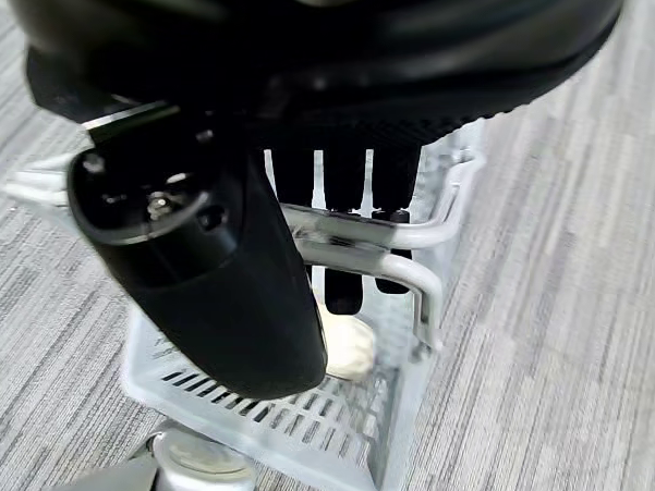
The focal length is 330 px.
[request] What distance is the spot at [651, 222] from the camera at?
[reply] 73.6 centimeters.
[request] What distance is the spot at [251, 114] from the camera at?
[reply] 5.5 centimeters.
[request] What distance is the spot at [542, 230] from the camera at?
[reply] 70.5 centimeters.
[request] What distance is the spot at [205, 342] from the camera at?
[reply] 6.5 centimeters.
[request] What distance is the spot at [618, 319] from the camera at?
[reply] 65.5 centimeters.
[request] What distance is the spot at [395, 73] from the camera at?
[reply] 5.3 centimeters.
